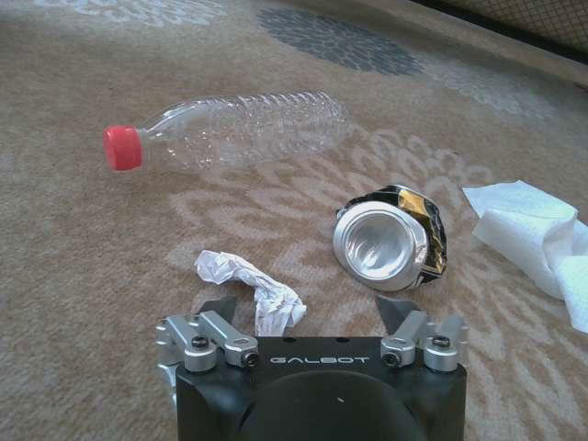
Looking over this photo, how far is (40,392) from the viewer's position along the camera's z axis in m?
0.165

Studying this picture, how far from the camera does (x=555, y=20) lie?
146.1cm

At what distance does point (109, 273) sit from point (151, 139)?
0.346ft

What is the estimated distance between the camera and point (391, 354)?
0.452ft

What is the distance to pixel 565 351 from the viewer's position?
0.265 m

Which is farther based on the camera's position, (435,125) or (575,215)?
(435,125)

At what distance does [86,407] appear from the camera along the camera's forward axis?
16.5 centimetres

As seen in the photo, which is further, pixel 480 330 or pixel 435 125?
pixel 435 125

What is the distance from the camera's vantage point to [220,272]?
0.231 metres

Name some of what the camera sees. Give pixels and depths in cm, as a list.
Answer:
- small crumpled paper (243,276): 23.0 cm
- white tissue (533,239): 31.3 cm
- crushed can (386,243): 24.7 cm
- red cap (123,148): 25.4 cm

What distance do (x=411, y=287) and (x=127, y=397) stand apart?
0.628 feet

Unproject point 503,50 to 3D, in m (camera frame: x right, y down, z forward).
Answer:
(0.758, -0.612, 1.260)

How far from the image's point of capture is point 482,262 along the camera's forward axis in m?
0.320

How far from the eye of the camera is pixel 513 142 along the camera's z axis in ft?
1.879

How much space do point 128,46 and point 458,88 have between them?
0.614m

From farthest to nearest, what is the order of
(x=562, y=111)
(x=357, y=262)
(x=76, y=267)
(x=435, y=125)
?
1. (x=562, y=111)
2. (x=435, y=125)
3. (x=357, y=262)
4. (x=76, y=267)

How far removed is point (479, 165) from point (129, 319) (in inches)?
17.92

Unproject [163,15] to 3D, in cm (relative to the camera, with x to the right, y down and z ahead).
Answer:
(-21.7, -36.0, 61.8)
